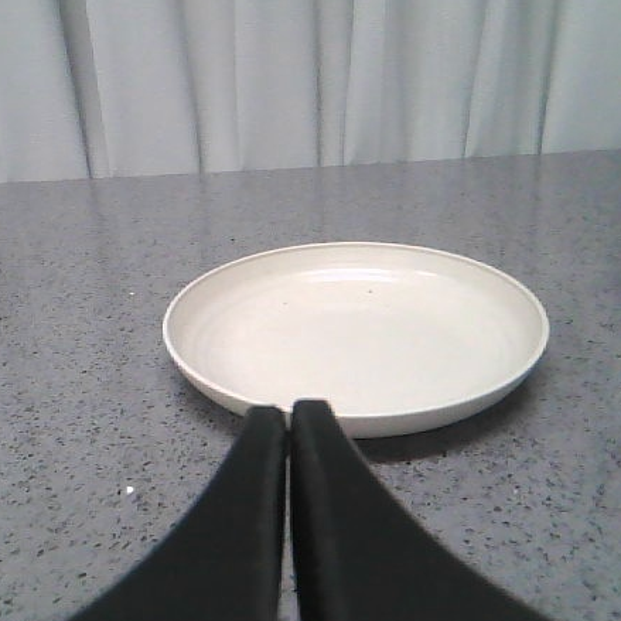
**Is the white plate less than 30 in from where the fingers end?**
Yes.

